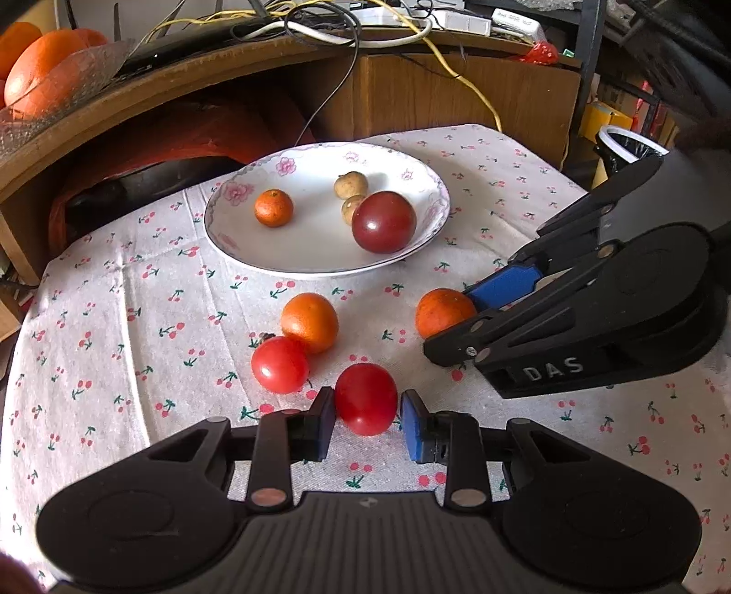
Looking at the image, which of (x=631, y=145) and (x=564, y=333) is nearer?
(x=564, y=333)

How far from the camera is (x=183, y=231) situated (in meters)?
0.260

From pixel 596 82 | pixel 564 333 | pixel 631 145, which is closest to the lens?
pixel 564 333

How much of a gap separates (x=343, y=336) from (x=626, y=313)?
0.507 feet

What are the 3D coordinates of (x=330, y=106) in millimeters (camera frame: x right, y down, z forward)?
(-49, -289, 400)

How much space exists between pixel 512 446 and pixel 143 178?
409 millimetres

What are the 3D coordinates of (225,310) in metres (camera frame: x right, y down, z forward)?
(-0.092, -0.005, 0.209)

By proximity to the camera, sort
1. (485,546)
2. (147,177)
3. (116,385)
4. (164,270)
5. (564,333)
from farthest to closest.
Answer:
(147,177) → (164,270) → (116,385) → (564,333) → (485,546)

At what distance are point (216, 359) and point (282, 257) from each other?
0.085 meters

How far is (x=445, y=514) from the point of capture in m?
0.055

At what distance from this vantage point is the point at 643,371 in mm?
65

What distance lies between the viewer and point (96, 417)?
15.0cm

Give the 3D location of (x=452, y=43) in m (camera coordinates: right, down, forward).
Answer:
(0.105, -0.334, 0.305)

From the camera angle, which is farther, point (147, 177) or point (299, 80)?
point (299, 80)

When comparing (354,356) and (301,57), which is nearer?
(354,356)

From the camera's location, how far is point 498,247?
247 millimetres

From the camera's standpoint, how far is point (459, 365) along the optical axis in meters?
0.185

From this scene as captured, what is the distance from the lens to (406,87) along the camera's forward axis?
32.5 centimetres

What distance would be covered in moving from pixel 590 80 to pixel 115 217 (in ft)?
2.672

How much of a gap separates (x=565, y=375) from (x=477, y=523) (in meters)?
0.055

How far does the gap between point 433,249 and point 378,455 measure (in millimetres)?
156

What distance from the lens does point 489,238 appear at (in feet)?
0.836

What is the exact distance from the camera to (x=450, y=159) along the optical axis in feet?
1.093
